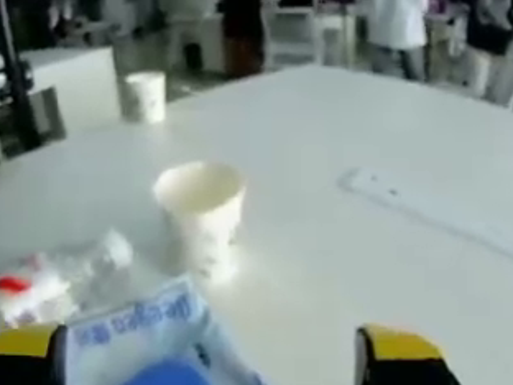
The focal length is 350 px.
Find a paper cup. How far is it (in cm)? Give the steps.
Position in the image: (147, 89)
Opposite edges: (145, 73), (145, 120)
Size in pixels = 120 - 73 = 47 px
Real size ≈ 8.7 cm
Depth = focal length × real size / size in pixels = 350 × 8.7 / 47 = 64.8 cm
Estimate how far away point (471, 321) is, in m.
0.191
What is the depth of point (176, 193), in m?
0.269
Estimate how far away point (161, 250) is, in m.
0.313
